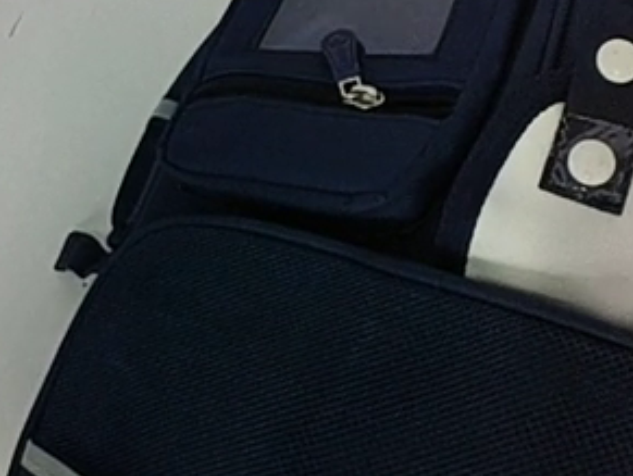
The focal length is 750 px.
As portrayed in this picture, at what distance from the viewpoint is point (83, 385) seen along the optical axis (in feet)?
0.78

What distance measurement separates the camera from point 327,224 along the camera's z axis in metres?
0.24

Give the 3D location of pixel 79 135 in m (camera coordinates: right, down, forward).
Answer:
(-0.157, -0.068, 0.477)

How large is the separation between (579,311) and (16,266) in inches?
14.42

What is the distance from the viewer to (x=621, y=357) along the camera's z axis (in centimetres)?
17.3

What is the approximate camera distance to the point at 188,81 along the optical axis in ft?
0.97

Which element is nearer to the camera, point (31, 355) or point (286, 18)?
point (286, 18)

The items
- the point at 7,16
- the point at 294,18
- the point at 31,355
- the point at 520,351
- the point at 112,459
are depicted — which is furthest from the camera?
the point at 7,16

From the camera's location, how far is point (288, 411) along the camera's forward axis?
204mm

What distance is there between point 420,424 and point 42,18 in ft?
1.60

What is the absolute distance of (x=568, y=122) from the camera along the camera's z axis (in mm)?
210

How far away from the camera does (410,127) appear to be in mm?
233

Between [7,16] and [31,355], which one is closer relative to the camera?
[31,355]

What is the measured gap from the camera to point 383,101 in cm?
24.7

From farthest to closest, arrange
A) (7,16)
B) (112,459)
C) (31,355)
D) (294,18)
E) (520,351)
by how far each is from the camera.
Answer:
(7,16)
(31,355)
(294,18)
(112,459)
(520,351)

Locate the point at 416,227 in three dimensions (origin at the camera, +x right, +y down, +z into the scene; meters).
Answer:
(0.030, -0.003, 0.226)

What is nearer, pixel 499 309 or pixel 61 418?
pixel 499 309

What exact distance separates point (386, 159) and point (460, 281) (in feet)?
0.16

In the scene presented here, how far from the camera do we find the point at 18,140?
49.8cm

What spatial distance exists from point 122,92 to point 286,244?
29.3cm

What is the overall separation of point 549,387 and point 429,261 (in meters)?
0.06

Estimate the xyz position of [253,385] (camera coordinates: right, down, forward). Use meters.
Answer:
(-0.018, 0.043, 0.212)

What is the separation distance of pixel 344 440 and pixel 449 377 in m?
0.03
